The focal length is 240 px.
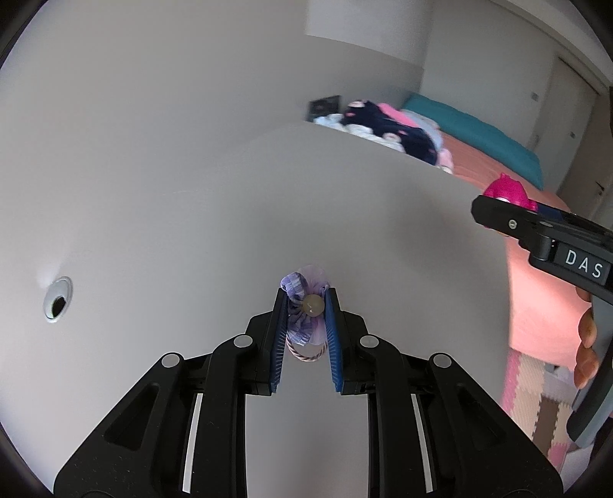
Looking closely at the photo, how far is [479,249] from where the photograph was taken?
0.264 meters

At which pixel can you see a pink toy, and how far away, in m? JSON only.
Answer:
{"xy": [508, 190], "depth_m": 0.110}

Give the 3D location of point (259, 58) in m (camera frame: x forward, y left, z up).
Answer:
(0.317, 0.086, 0.333)

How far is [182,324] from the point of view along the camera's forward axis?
174 mm

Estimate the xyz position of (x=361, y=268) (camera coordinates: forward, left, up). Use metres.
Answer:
(0.230, -0.052, -0.023)

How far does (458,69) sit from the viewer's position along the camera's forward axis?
166.7 cm

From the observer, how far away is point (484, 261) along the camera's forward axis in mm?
252

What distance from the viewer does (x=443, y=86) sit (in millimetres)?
1908

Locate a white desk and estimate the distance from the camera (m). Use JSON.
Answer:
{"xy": [345, 215], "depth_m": 0.282}

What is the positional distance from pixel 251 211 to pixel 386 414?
257mm

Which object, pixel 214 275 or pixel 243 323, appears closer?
pixel 243 323

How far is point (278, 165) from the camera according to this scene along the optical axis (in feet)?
1.154

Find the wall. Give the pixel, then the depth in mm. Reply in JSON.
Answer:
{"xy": [153, 115], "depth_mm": 227}

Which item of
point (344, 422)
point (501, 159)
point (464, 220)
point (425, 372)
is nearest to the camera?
point (425, 372)

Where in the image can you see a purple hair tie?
[305,307]

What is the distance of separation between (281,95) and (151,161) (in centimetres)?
30.3

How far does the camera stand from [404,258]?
0.243 metres

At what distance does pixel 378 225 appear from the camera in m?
0.276

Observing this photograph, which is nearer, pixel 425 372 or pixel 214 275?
pixel 425 372

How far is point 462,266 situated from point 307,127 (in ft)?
1.362

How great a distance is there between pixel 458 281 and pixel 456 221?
4.57 inches
